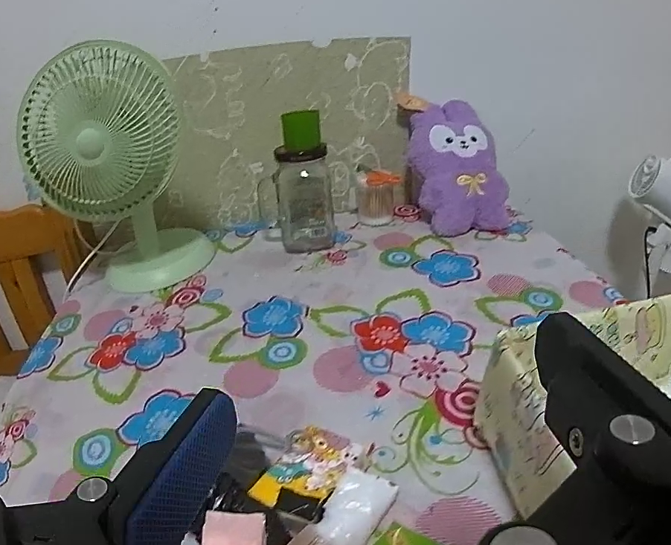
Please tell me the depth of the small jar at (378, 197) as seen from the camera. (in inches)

Roughly 26.3 inches

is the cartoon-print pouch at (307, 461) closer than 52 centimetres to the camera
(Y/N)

Y

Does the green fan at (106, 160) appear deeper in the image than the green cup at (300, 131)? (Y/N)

N

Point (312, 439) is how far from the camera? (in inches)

Roughly 12.1 inches

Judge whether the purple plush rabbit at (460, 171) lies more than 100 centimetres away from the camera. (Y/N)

N

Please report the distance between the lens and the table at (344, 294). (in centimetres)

Roughly 52.0 centimetres

